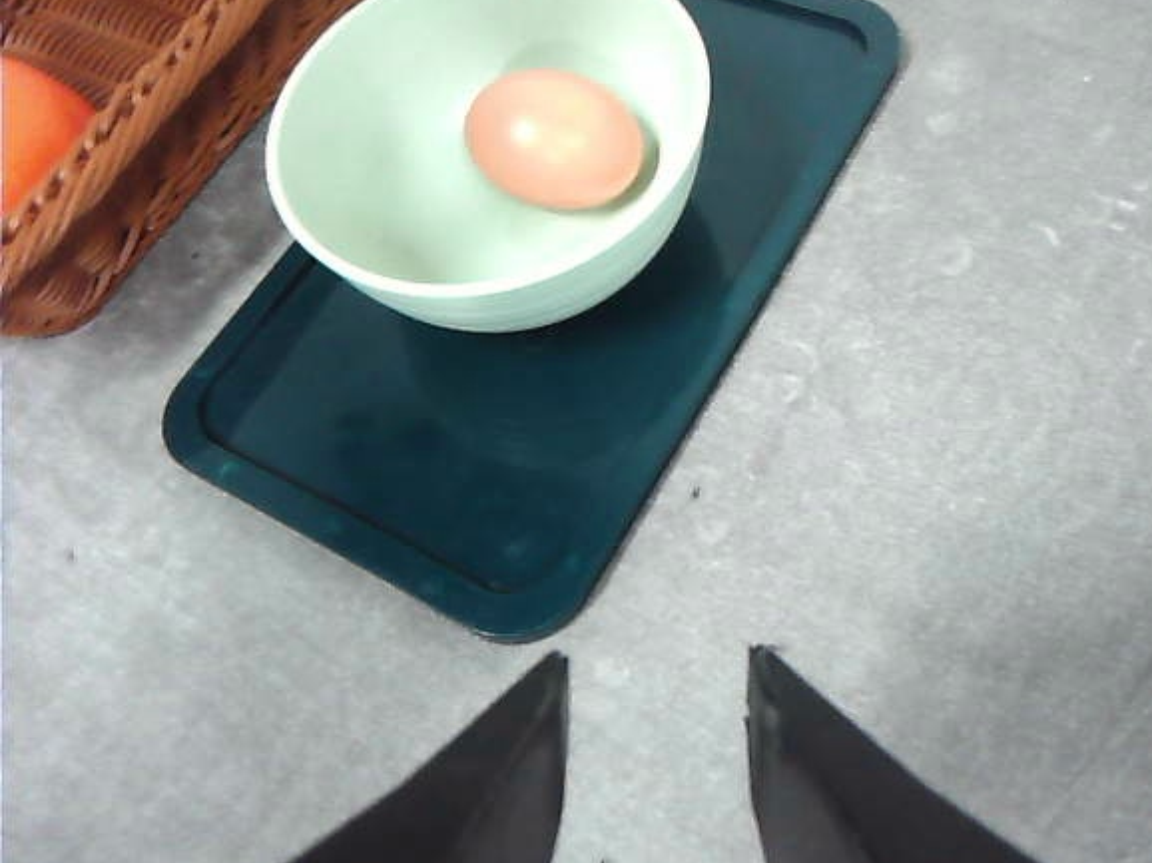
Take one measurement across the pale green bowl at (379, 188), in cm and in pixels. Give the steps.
True span ≈ 12.8 cm
Opposite edges: (268, 159), (696, 159)
Span in the image = 696 - 268 = 428 px
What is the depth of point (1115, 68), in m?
0.320
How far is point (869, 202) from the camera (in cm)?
31.1
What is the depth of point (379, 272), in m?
0.280
